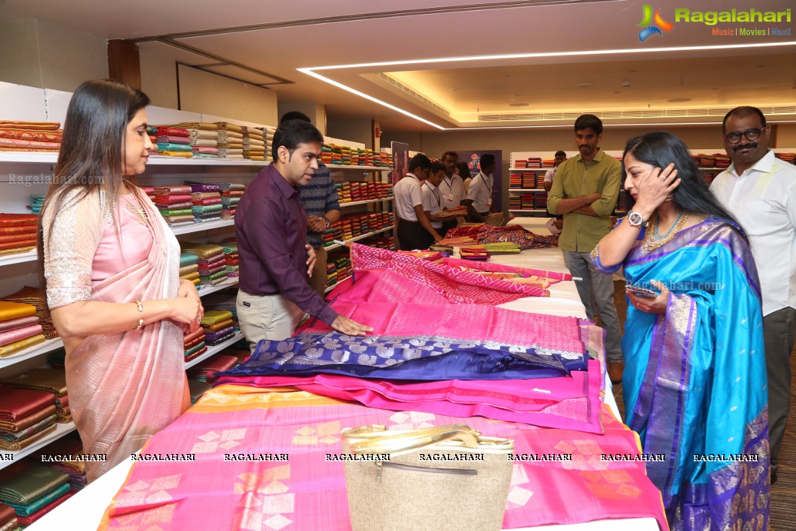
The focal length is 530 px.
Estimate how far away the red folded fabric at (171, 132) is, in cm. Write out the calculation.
Endpoints: (156, 132), (189, 133)
Physical size ≈ 20.7 cm
Size in the image = √((189 − 156)² + (133 − 132)²) = 33 px
Depth = focal length × physical size ÷ size in the image = 530 × 20.7 ÷ 33 = 332.5 cm
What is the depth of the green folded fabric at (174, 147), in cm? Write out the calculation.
Endpoints: (157, 146), (191, 147)
Physical size ≈ 21.3 cm
Size in the image = √((191 − 157)² + (147 − 146)²) = 34 px
Depth = focal length × physical size ÷ size in the image = 530 × 21.3 ÷ 34 = 332.0 cm
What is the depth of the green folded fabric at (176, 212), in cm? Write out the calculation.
Endpoints: (160, 213), (192, 211)
Physical size ≈ 20.6 cm
Size in the image = √((192 − 160)² + (213 − 211)²) = 32 px
Depth = focal length × physical size ÷ size in the image = 530 × 20.6 ÷ 32 = 341.2 cm
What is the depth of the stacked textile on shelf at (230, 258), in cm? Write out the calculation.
Endpoints: (229, 239), (237, 276)
Physical size ≈ 27.9 cm
Size in the image = √((237 − 229)² + (276 − 239)²) = 38 px
Depth = focal length × physical size ÷ size in the image = 530 × 27.9 ÷ 38 = 389.1 cm
